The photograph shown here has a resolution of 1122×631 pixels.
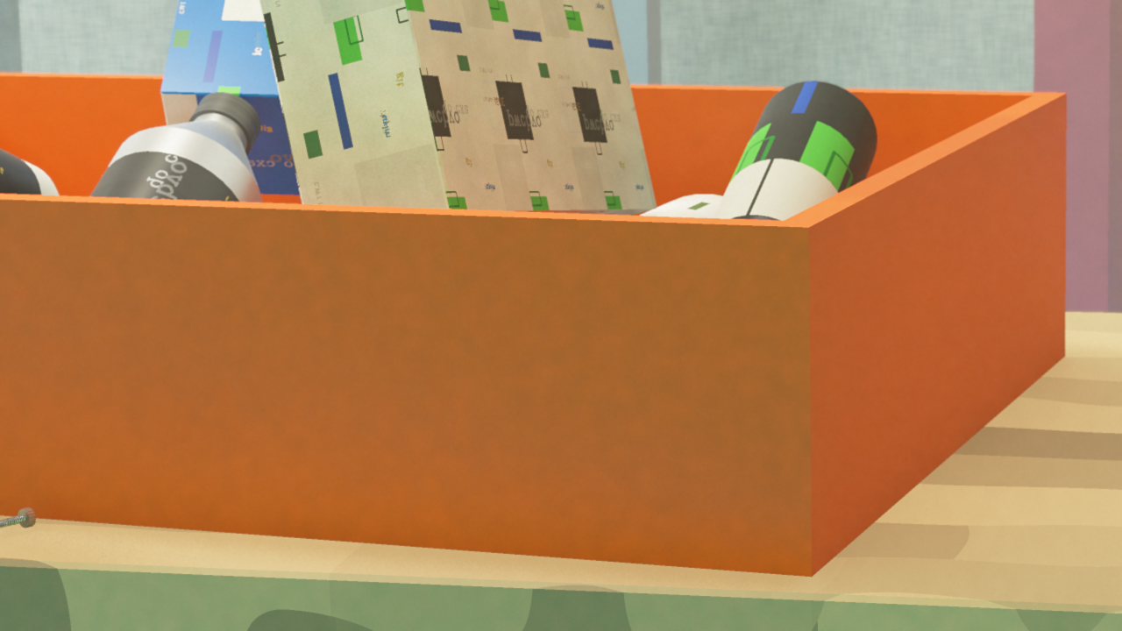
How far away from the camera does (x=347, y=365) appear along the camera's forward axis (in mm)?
1136

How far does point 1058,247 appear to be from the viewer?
4.689ft

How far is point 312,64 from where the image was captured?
3.936 feet

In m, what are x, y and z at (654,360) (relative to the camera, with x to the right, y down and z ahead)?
(0.032, 0.015, 1.093)

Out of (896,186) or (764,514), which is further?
(896,186)

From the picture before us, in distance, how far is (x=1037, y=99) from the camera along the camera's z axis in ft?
4.62

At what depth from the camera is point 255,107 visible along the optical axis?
1437 millimetres

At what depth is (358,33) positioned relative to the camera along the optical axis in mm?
1192

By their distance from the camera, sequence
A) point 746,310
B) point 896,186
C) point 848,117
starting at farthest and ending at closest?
point 848,117 → point 896,186 → point 746,310

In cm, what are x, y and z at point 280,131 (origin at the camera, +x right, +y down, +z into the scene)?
(-12.7, -8.3, 144.8)

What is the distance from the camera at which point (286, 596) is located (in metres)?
1.11

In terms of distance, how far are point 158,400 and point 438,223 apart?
0.435ft

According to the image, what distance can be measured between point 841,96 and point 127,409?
14.97 inches

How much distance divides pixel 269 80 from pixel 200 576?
1.234ft

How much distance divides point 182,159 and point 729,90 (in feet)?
0.89

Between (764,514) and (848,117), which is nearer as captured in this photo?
(764,514)

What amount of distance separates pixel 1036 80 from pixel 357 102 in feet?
4.60

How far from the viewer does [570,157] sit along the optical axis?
129.9 centimetres

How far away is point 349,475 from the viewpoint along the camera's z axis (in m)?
1.14

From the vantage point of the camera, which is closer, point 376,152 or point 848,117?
point 376,152

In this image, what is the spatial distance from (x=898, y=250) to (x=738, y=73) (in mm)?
3409

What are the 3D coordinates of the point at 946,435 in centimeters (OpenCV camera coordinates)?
(15.1, 4.7, 125.2)

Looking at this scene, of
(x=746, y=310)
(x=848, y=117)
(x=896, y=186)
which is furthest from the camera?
(x=848, y=117)
